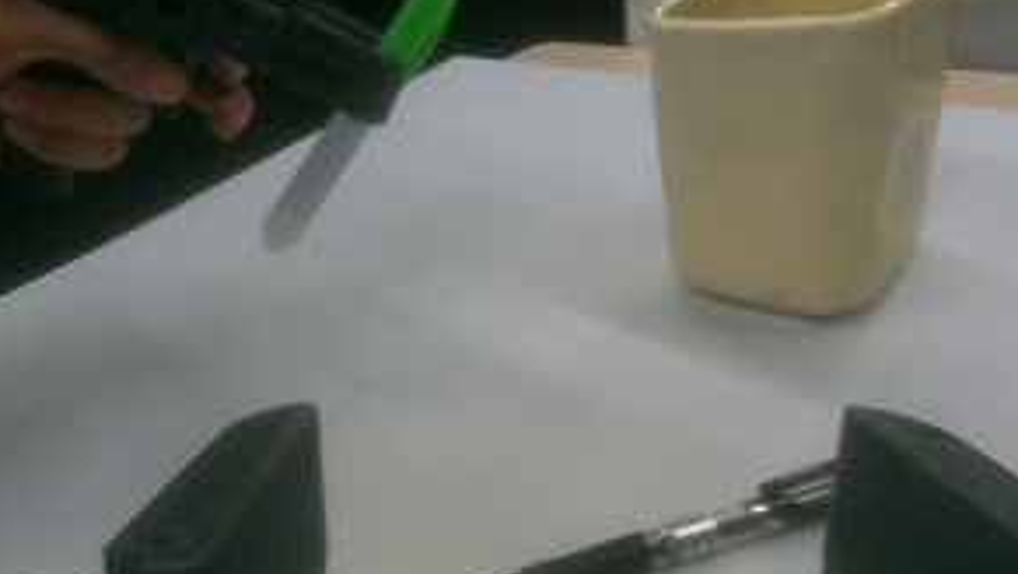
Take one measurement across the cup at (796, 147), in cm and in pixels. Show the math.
Actual span ≈ 9.6 cm
Opposite edges: (659, 147), (932, 147)
Span in the image = 932 - 659 = 273 px
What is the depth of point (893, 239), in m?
0.273
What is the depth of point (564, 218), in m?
0.393
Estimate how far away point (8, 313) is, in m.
0.448
